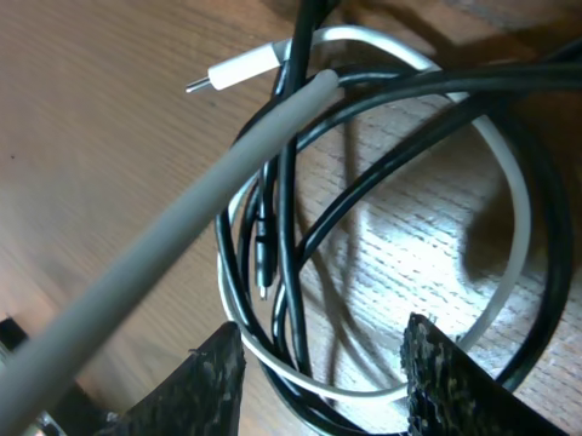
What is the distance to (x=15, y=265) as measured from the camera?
0.360m

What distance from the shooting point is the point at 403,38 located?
0.089 meters

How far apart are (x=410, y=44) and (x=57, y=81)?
6.81 inches

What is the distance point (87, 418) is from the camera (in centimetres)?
38.4

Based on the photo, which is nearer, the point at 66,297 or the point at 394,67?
the point at 394,67

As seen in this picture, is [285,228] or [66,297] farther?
[66,297]

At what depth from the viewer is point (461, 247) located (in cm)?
10.0

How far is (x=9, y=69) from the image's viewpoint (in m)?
0.216

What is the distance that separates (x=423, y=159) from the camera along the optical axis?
0.097 m

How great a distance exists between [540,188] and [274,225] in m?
0.073

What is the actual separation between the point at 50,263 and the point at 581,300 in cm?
32.4

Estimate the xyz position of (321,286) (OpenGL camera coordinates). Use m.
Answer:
(0.011, -0.024, -0.136)

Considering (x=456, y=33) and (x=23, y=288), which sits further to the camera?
(x=23, y=288)

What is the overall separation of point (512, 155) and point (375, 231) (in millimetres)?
43

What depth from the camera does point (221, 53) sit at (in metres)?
0.124

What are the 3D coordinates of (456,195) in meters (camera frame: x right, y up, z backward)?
(0.041, 0.006, -0.095)

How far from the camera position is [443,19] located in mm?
83

